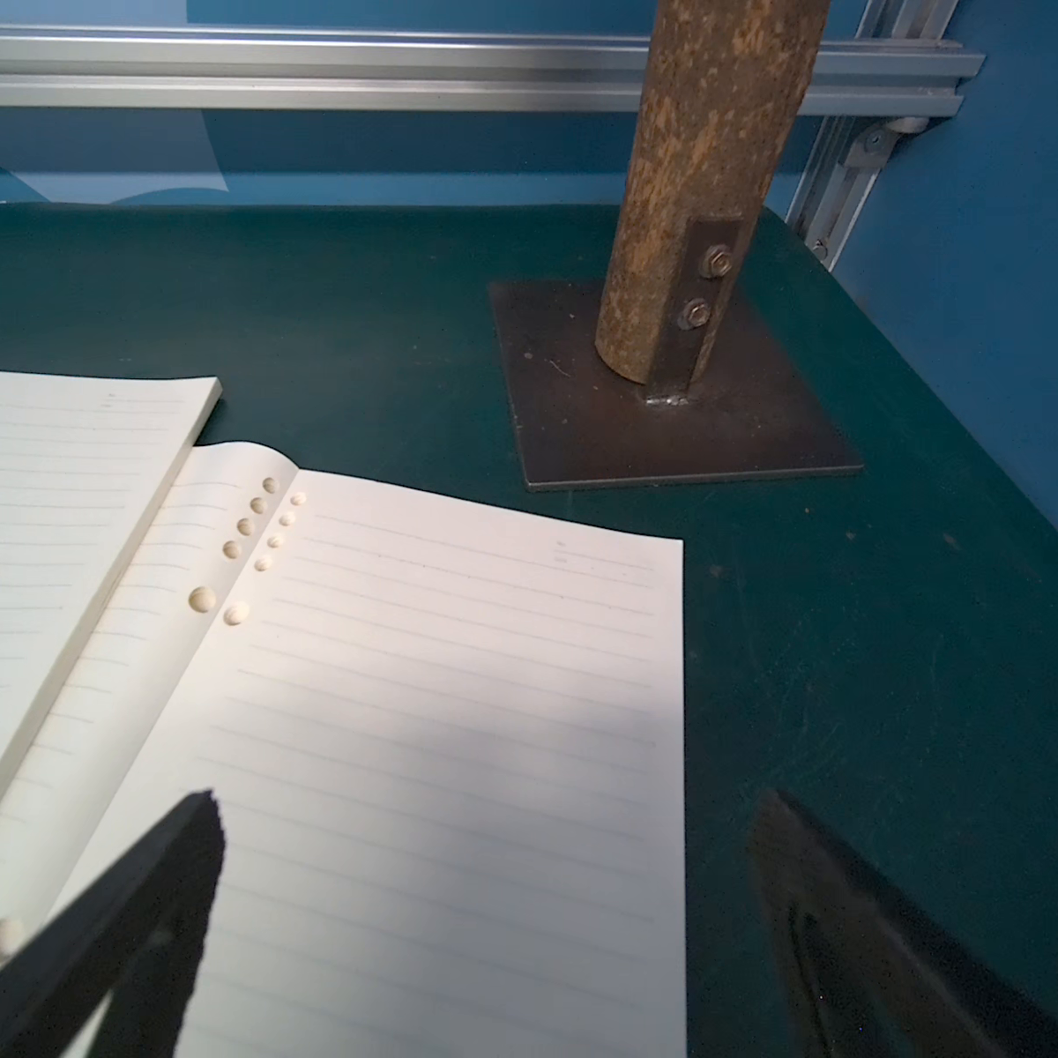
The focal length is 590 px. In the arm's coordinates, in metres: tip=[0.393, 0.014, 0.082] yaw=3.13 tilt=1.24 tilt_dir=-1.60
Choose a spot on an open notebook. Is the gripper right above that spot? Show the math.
Open notebook: at (410, 734)
Going straight down, the gripper lands at: (463, 948)
Offset right in the picture ≈ -0.018 m
Offset up in the picture ≈ 0.050 m
Picture right, in the arm's axes = (cos(yaw), sin(yaw)) = (cos(3.13), sin(3.13)) = (-1.000, 0.012)
Picture up, in the arm's axes = (-sin(yaw), cos(yaw)) = (-0.012, -1.000)
Move = offset right × picture right + offset up × picture up = -0.018 × (-1.000, 0.012) + 0.050 × (-0.012, -1.000) = (0.017, -0.050) m
New position = tip + move = (0.393, 0.014) + (0.017, -0.050) = (0.410, -0.036) m
Length of the move = √(0.017² + (-0.050)²) = 0.053 m
Lined up (within 0.02 m)? 0.053 ≥ 0.02, so no
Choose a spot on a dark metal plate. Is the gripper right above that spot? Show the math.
Dark metal plate: at (775, 431)
Going straight down, the gripper lands at: (463, 948)
Offset right in the picture ≈ 0.140 m
Offset up in the picture ≈ 0.189 m
Picture right, in the arm's axes = (cos(yaw), sin(yaw)) = (cos(3.13), sin(3.13)) = (-1.000, 0.012)
Picture up, in the arm's axes = (-sin(yaw), cos(yaw)) = (-0.012, -1.000)
Move = offset right × picture right + offset up × picture up = 0.140 × (-1.000, 0.012) + 0.189 × (-0.012, -1.000) = (-0.142, -0.187) m
New position = tip + move = (0.393, 0.014) + (-0.142, -0.187) = (0.251, -0.173) m
Length of the move = √((-0.142)² + (-0.187)²) = 0.235 m
Lined up (within 0.02 m)? 0.235 ≥ 0.02, so no
